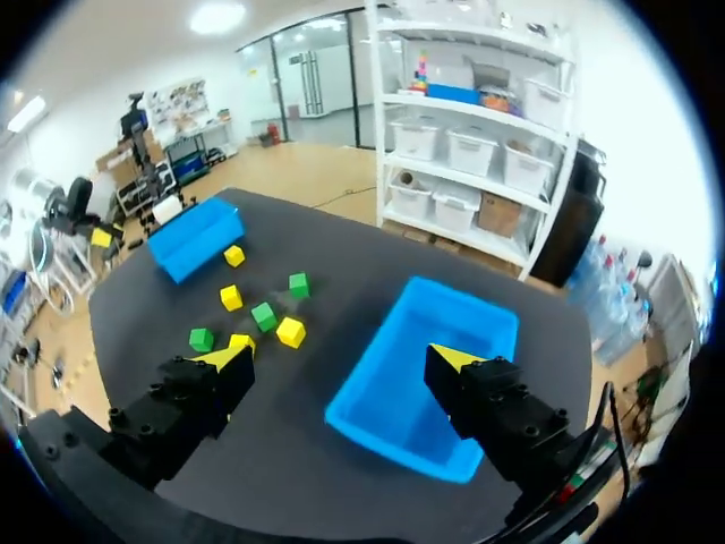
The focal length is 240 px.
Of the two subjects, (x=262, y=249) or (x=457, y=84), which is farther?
(x=457, y=84)

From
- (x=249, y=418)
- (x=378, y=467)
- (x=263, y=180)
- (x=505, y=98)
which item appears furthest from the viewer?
(x=263, y=180)

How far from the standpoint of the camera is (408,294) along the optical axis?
1.024 feet

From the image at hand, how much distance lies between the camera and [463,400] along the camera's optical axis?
6.8cm

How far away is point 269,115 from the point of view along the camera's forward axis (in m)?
3.600

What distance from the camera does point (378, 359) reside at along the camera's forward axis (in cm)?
30.6

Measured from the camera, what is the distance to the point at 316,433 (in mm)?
244

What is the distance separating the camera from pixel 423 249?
481mm

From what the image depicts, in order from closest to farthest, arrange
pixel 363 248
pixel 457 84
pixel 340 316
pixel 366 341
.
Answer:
pixel 366 341
pixel 340 316
pixel 363 248
pixel 457 84

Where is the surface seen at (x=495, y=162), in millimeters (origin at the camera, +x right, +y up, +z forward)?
(930, 646, 1209)

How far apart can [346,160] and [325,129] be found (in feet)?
3.189

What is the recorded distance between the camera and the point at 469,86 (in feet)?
3.075

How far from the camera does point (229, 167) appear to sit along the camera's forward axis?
3.326 meters

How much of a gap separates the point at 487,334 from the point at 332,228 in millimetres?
401

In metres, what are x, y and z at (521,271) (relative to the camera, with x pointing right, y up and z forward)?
(1.141, -0.045, 1.282)

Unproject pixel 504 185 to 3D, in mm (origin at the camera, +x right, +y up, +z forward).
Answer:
(860, 438, 1066)

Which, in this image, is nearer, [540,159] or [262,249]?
[262,249]

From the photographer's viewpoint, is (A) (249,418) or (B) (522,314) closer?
(A) (249,418)

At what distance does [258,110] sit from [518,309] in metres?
4.860

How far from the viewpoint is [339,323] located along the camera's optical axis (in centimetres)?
36.9

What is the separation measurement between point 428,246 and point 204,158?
428.6 cm

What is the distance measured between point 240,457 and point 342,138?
149.99 inches

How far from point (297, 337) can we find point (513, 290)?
0.402 m
